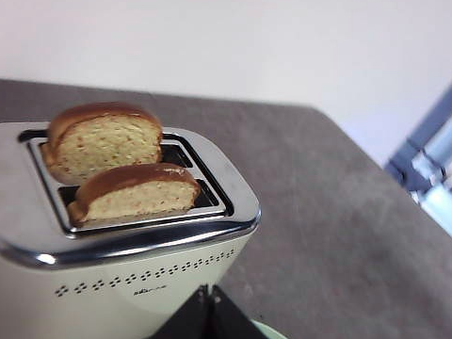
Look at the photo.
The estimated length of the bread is 98 millimetres.
